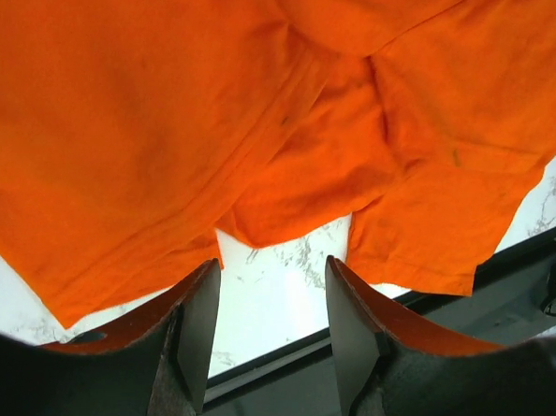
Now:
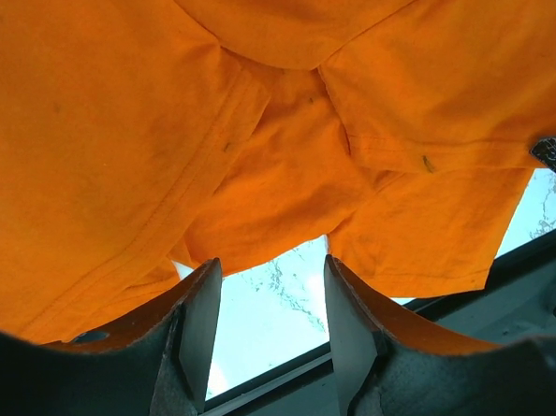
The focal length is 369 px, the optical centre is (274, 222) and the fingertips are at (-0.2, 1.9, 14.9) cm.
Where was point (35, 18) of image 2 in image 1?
out of view
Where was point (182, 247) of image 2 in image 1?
[230, 215]
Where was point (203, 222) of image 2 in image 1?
[247, 194]
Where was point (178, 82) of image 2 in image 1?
[248, 54]
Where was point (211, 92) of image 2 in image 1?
[276, 66]
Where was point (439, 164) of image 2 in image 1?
[464, 159]
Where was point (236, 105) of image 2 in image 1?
[297, 82]
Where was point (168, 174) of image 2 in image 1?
[229, 141]
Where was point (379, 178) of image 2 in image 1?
[408, 166]
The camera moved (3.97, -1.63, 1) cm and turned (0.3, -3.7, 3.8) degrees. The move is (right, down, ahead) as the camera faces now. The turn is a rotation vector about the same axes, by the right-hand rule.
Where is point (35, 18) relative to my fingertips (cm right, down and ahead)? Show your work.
Same point in image 1: out of view, so can't triangulate
Depth ≈ 14.8 cm
Right of the camera ≈ -9.8 cm
Down from the camera ≈ -8.3 cm
Offset = (right, down, depth) − fingertips = (-9.8, -8.3, 14.8) − (-0.2, 1.9, 14.9) = (-9.6, -10.2, -0.1) cm
Would closing now pinch that exact spot? no
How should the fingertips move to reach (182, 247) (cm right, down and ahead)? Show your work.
Same point in image 1: (230, 215)
Lens distortion: small
Without the rotation = (230, 215) rotated by (-0.3, 3.7, -3.8) degrees = (254, 219)
Parallax in x = 254 − 182 = 72 px
Pixels from centre = 254 − 274 = -20 px
Depth = (focal length × move right − pixels from centre × move ahead) ÷ parallax = (369 × 3.97 − (-20) × 1) ÷ 72 = (1464.93 − (-20)) ÷ 72 = 1484.93 ÷ 72 = 20.6 cm
Right of the camera = (x − centre x) × depth ÷ focal length = (182 − 274) × 20.6 ÷ 369 = -5.1 cm
Down from the camera = (y − centre y) × depth ÷ focal length = (247 − 222) × 20.6 ÷ 369 = 1.4 cm
Offset = (right, down, depth) − fingertips = (-5.1, 1.4, 20.6) − (-0.2, 1.9, 14.9) = (-4.9, -0.5, 5.7) cm
Would closing now pinch that exact spot? no
